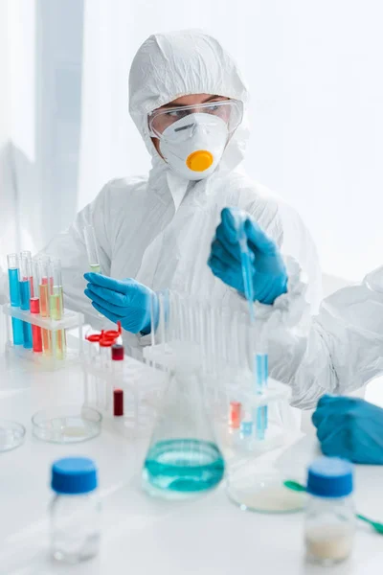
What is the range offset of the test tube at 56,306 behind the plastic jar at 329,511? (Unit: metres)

0.50 meters

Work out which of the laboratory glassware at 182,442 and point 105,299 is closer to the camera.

the laboratory glassware at 182,442

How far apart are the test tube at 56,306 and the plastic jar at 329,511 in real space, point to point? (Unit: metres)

0.63 meters

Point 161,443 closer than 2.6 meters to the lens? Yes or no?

yes

